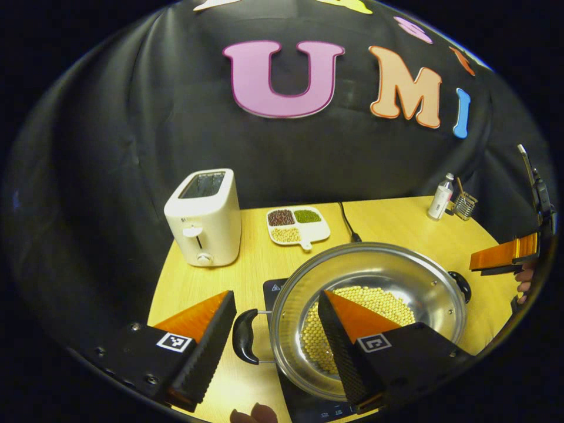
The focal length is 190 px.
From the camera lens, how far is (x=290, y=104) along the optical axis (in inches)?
15.43

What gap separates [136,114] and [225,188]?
380 millimetres

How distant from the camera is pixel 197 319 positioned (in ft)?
0.289

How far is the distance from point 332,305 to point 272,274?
25.6cm

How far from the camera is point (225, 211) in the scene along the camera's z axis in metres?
0.313

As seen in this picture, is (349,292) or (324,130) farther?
(324,130)

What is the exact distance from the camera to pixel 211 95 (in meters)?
0.355

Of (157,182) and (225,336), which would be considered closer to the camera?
(225,336)

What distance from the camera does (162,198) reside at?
1.695ft

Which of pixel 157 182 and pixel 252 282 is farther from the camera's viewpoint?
pixel 157 182

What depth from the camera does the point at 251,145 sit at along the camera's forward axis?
1.498ft

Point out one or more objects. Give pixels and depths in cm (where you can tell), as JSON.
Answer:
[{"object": "white toaster", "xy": [203, 217], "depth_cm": 28.8}, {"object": "black induction cooktop", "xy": [273, 289], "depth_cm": 27.8}, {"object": "steel pot", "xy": [371, 270], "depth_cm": 21.8}, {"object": "power cord", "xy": [347, 223]}]

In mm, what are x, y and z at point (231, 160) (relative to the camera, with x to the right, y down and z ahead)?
(-136, -156, 477)

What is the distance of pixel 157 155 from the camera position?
0.425 meters

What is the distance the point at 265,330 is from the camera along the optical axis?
0.244 meters

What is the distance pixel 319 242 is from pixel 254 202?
0.248 metres

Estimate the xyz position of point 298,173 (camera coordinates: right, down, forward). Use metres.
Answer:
(0.046, -0.122, 0.523)

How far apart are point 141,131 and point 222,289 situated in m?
0.506
